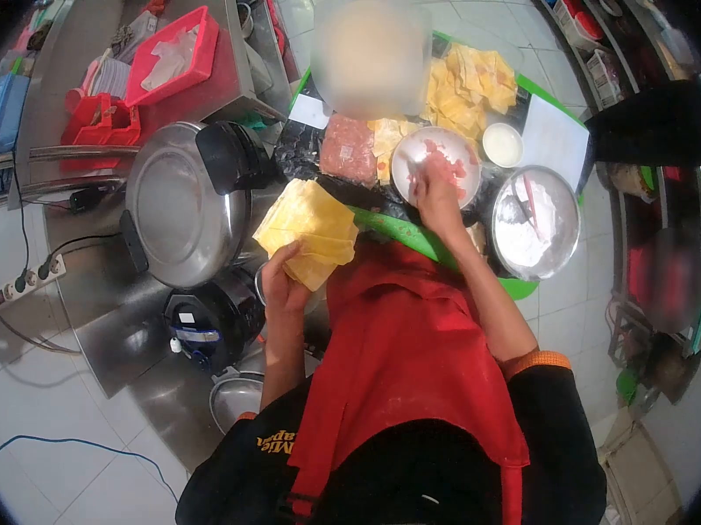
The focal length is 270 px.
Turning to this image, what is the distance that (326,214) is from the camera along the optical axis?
0.356 m

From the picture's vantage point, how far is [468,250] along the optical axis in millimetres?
375

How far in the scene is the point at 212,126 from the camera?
0.400 metres

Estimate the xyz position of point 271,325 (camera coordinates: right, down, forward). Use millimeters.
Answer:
(-119, 95, 386)

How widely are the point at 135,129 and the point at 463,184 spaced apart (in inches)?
35.83

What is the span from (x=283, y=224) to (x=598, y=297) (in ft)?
6.768

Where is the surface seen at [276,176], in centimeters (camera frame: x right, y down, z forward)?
(-15.6, -18.4, 53.8)

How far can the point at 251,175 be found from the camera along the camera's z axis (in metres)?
0.441

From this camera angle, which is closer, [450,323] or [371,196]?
[450,323]

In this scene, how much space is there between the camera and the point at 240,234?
489mm

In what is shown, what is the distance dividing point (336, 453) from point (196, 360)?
2.473 feet

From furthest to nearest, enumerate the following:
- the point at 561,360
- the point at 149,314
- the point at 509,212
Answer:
the point at 149,314 > the point at 509,212 > the point at 561,360

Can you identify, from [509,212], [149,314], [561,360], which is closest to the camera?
[561,360]

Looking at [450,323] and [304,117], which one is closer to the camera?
[450,323]

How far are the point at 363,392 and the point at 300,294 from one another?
19.0 cm

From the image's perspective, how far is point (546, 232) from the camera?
476 millimetres

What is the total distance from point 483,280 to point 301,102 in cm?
50.7

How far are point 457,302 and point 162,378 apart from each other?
37.22 inches

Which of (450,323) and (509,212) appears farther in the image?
(509,212)

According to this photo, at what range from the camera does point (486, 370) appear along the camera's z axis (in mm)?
271

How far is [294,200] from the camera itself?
1.223ft

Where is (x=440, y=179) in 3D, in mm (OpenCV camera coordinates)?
(144, -135, 403)

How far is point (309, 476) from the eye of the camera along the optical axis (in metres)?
0.159
